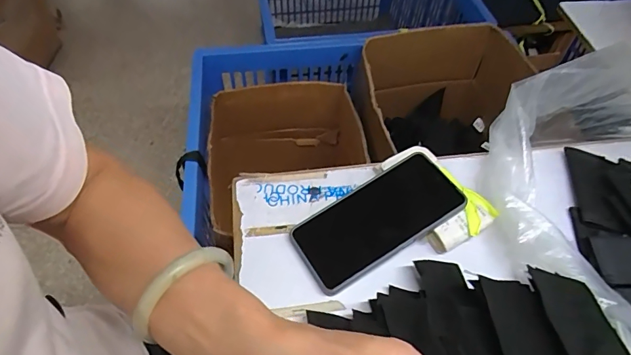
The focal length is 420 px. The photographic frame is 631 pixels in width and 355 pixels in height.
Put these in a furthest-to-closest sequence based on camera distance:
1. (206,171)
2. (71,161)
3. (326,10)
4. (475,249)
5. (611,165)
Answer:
1. (326,10)
2. (206,171)
3. (611,165)
4. (475,249)
5. (71,161)

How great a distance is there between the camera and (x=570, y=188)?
461mm

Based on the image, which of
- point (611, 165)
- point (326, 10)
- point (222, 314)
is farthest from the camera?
point (326, 10)

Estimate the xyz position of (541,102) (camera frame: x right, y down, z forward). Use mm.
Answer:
(251, -84, 463)

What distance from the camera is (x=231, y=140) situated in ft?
3.468

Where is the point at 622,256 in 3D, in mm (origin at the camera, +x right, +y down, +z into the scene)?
(291, 75, 395)

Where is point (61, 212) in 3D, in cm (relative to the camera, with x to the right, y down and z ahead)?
(-17.3, 2.4, 28.4)

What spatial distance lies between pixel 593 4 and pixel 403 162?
0.693 meters

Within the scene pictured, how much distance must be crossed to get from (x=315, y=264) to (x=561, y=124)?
34.8 cm

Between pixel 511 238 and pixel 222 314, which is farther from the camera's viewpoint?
pixel 511 238

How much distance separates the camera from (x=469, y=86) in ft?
3.939

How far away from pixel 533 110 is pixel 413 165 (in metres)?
0.158

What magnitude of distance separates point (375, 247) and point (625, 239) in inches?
9.71

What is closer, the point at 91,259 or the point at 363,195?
the point at 91,259

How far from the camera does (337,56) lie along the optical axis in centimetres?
109.3

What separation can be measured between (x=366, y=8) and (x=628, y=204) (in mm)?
1525

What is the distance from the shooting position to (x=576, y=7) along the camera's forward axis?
32.42 inches

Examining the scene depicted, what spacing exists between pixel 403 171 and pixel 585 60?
0.696 feet

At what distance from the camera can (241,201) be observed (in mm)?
450

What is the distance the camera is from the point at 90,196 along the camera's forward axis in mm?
284

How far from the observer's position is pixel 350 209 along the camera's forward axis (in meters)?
0.426

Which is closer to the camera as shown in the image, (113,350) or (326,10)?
(113,350)

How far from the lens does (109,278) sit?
0.878 ft
